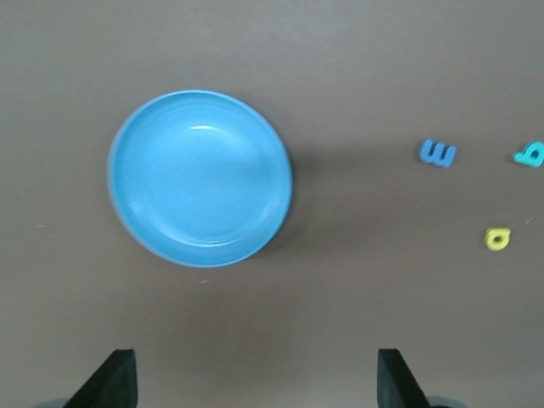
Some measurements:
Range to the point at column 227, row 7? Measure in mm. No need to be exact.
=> 418
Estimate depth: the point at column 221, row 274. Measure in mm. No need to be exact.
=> 504
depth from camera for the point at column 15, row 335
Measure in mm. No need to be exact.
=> 544
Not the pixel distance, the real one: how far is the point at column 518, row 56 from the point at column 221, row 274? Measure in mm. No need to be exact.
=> 408
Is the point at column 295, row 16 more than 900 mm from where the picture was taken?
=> no
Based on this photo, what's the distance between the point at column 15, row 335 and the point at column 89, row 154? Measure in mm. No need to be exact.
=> 273
